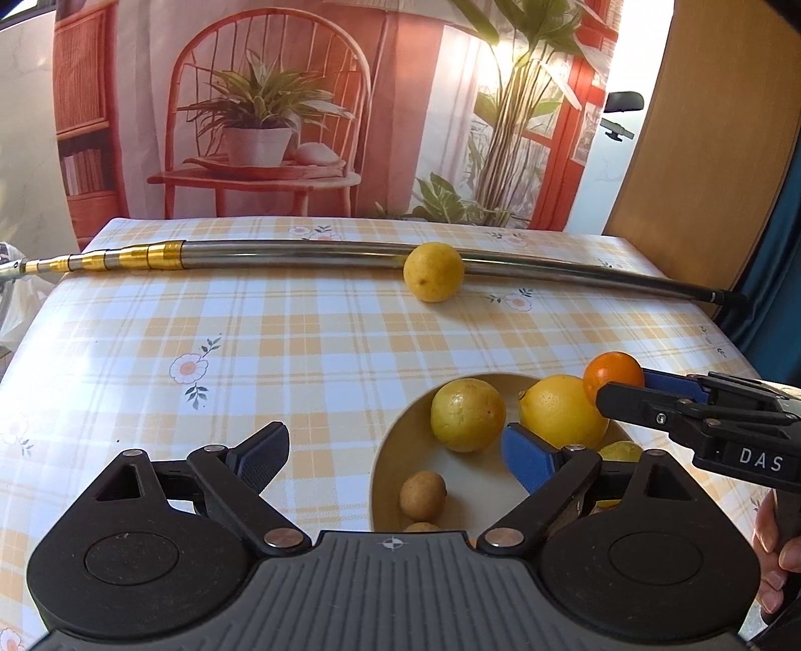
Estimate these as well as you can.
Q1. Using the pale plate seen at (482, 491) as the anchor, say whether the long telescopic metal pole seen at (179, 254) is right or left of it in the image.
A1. Left.

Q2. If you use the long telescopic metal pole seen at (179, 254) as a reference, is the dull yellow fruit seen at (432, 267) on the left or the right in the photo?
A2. Right.

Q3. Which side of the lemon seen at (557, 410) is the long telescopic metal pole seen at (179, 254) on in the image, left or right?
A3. Left.

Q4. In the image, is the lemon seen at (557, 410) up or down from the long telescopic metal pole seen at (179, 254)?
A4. Down.

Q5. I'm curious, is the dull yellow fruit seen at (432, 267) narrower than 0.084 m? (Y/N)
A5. Y.

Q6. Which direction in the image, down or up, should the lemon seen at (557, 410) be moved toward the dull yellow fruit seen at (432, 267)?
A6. Up.

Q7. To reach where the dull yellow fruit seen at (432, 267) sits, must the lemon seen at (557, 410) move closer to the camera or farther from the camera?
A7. Farther.

